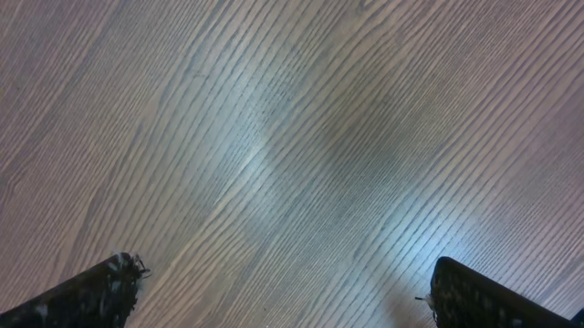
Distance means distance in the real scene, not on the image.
distance the spot at pixel column 180, row 169 to the spot at pixel column 325, row 173 ... 16.4 cm
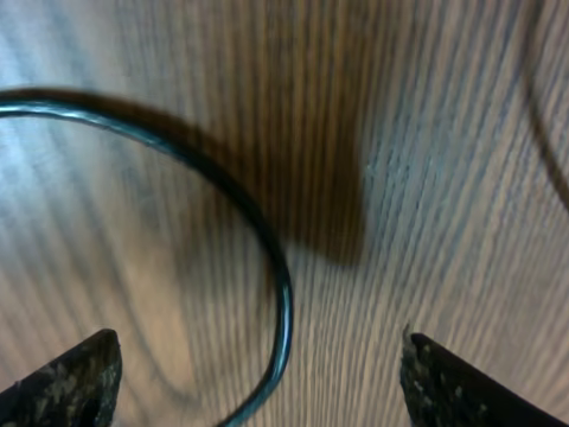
distance the spot at pixel column 327, row 167 to the spot at pixel column 91, row 113 ... 5.8 cm
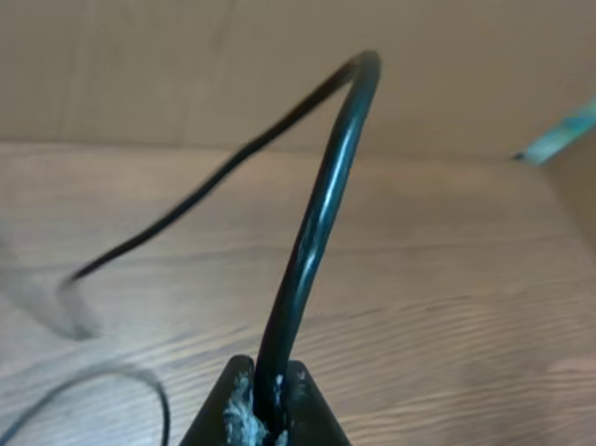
distance the spot at pixel column 99, row 178 to the spot at pixel column 332, row 15 ... 33.2 cm
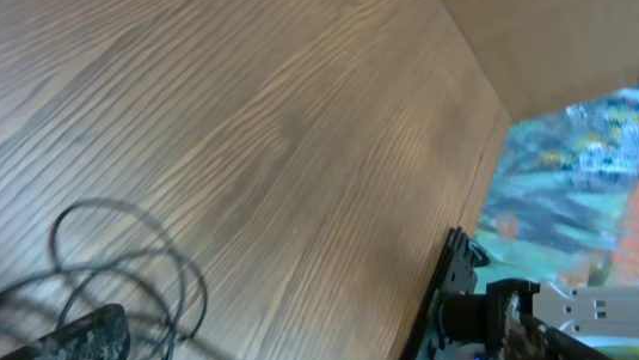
distance the spot at pixel column 475, row 102 to the spot at pixel column 246, row 181 ... 57.1 cm
